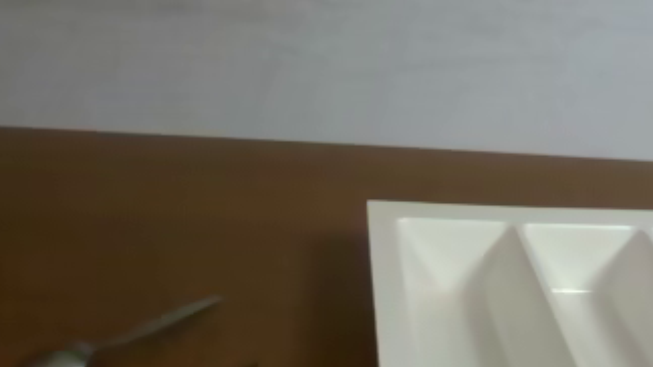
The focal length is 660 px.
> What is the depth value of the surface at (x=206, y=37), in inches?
23.0 in
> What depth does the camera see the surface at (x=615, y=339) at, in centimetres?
38.4 cm
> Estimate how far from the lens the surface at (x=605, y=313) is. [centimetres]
40.6 cm
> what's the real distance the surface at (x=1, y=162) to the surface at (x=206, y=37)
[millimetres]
203 mm
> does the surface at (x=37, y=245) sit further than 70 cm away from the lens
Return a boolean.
false
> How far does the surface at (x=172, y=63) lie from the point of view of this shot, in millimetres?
597 mm
